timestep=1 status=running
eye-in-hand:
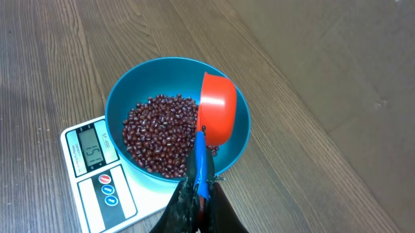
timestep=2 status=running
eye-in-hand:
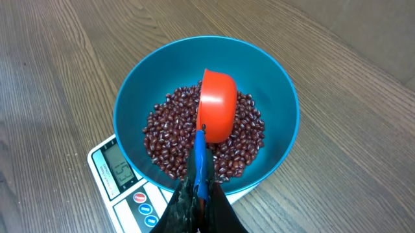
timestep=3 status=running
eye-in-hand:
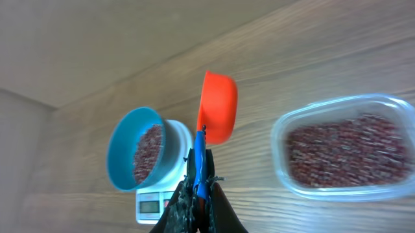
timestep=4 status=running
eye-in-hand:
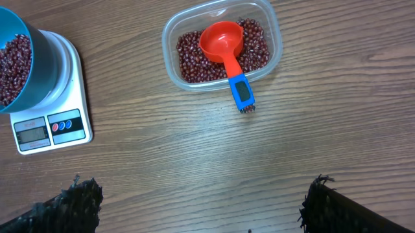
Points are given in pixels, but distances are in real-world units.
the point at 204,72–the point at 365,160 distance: 27.6cm
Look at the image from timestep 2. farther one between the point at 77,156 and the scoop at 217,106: The point at 77,156
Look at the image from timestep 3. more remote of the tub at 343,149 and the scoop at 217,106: The tub
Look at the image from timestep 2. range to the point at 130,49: 37.0cm
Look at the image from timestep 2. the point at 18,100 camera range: 32.8cm
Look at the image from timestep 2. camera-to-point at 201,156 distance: 9.8cm
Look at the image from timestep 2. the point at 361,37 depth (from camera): 33.4cm
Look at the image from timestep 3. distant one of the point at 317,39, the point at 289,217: The point at 317,39
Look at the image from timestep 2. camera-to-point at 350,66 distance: 33.6cm
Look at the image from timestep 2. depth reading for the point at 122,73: 34.6cm
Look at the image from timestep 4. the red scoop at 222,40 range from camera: 33.1cm
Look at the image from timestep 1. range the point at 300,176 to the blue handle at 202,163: 31.9cm
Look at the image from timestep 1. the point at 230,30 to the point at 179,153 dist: 37.4cm
